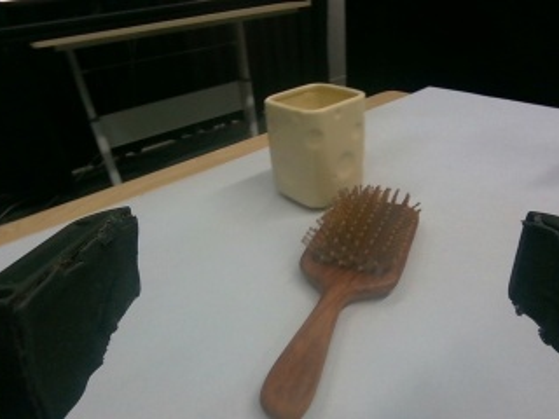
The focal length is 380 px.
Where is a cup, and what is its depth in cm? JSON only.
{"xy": [315, 112], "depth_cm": 35.1}
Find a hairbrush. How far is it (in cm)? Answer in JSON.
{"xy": [358, 243], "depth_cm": 30.9}
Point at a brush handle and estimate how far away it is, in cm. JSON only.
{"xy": [292, 381], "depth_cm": 22.4}
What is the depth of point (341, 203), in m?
0.350
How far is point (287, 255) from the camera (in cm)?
35.1
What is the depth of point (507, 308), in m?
0.278
